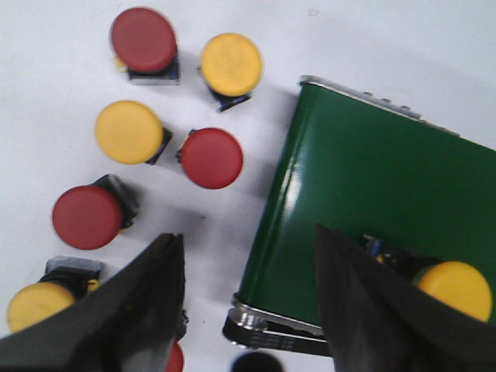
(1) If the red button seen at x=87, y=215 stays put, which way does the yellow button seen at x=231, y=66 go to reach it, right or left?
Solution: left
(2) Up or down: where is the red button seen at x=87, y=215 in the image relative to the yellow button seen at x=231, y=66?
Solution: down
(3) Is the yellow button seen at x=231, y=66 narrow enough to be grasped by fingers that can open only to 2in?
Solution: yes
